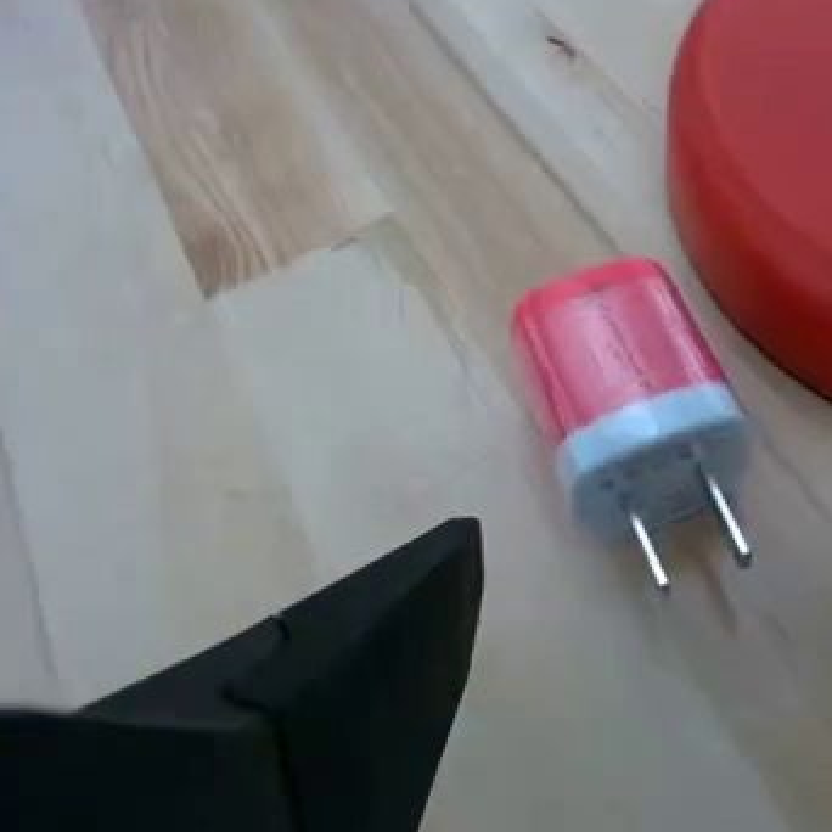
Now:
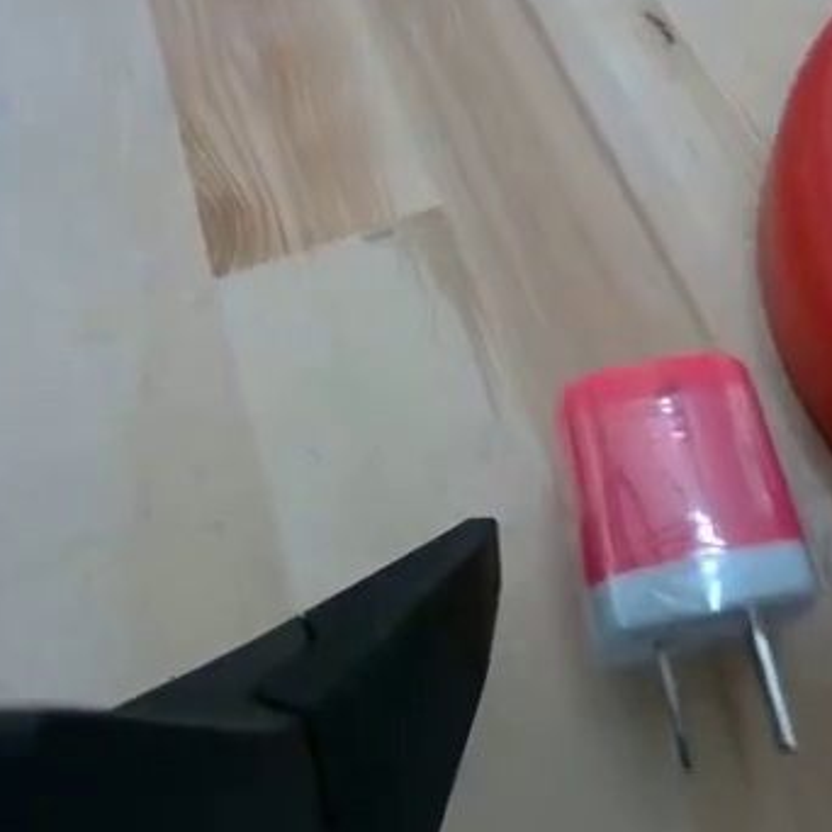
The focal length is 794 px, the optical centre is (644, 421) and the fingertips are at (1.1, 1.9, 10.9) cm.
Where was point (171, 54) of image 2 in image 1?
[143, 132]
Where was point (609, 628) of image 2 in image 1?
[576, 476]
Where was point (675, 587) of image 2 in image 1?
[622, 430]
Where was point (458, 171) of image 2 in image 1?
[405, 182]
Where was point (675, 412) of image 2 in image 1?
[604, 305]
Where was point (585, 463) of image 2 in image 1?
[537, 356]
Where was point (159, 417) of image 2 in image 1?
[173, 420]
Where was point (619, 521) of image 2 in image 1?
[571, 393]
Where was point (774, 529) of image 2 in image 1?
[701, 374]
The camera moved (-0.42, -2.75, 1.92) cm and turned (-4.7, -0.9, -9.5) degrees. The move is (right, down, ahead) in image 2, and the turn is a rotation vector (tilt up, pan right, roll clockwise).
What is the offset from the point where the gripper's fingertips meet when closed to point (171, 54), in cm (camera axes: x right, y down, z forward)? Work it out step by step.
Match in image 1: (143, 132)
Lens distortion: small
Without the rotation = (143, 132) rotated by (4.7, 0.9, 9.5) degrees = (203, -22)
Parallax in y = -22 - 54 = -76 px
Pixels from centre = -22 - 421 = -443 px
Depth = (focal length * move down - pixels from centre * move ahead) / parallax = (794 * (-2.75) - (-443) * 1.92) / (-76) = (-2183.5 - (-850.56)) / (-76) = -1332.94 / (-76) = 17.5 cm
Right of the camera ~ -10.6 cm
Down from the camera ~ -8.2 cm
Offset = (right, down, depth) - fingertips = (-10.6, -8.2, 17.5) - (1.1, 1.9, 10.9) = (-11.7, -10.1, 6.6) cm
If I closed now, would that point be between the fingertips? no
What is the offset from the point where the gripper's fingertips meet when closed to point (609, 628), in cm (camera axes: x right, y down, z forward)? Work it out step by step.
Match in image 1: (576, 476)
Lens distortion: small
Without the rotation = (576, 476) rotated by (4.7, 0.9, 9.5) degrees = (586, 400)
Parallax in y = 400 - 628 = -228 px
Pixels from centre = 400 - 421 = -21 px
Depth = (focal length * move down - pixels from centre * move ahead) / parallax = (794 * (-2.75) - (-21) * 1.92) / (-228) = (-2183.5 - (-40.32)) / (-228) = -2143.18 / (-228) = 9.4 cm
Right of the camera = (x - centre x) * depth / focal length = (609 - 644) * 9.4 / 794 = -0.4 cm
Down from the camera = (y - centre y) * depth / focal length = (628 - 421) * 9.4 / 794 = 2.5 cm
Offset = (right, down, depth) - fingertips = (-0.4, 2.5, 9.4) - (1.1, 1.9, 10.9) = (-1.5, 0.6, -1.5) cm
If I closed now, would that point be between the fingertips? yes
